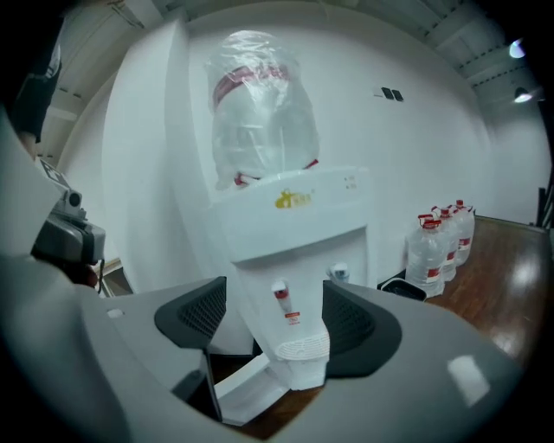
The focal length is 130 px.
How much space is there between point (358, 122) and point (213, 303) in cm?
100.1

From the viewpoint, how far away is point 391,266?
769 millimetres

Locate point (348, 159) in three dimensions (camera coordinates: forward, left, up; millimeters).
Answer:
(656, -412, 343)

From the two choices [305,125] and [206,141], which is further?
[206,141]

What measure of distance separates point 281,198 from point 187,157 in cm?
61.3

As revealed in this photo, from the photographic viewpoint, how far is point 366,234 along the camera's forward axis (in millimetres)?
223

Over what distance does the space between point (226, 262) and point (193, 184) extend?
516 millimetres

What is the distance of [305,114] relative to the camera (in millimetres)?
243

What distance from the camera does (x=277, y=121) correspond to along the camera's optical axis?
0.230 metres

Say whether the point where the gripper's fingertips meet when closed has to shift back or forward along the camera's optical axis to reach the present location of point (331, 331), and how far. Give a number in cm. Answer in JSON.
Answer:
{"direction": "back", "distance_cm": 3.4}

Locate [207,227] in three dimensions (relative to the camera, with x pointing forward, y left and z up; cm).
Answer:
(20.3, 11.6, -1.3)

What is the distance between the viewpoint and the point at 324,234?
8.23 inches

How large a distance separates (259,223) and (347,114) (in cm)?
88.2

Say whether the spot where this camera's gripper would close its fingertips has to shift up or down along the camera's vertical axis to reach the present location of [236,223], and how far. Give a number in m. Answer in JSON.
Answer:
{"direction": "up", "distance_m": 0.046}

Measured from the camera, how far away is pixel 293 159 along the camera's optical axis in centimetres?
27.3

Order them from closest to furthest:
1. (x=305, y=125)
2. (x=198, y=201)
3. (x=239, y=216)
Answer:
1. (x=239, y=216)
2. (x=305, y=125)
3. (x=198, y=201)

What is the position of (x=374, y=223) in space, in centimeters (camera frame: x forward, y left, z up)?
(22.1, -19.1, -0.8)

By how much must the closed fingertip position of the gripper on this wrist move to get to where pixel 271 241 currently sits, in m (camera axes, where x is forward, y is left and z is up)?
(0.100, 0.001, 0.017)

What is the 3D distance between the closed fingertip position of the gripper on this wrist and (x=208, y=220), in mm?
151

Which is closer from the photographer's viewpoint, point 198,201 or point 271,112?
point 271,112

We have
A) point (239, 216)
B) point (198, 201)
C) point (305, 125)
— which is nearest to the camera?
point (239, 216)

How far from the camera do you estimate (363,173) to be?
0.660 feet

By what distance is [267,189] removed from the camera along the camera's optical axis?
7.59 inches

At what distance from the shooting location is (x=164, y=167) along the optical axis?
0.369 m

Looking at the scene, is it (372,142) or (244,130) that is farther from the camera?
(372,142)

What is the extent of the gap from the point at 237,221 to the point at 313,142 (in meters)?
0.255

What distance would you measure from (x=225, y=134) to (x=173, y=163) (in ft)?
1.106
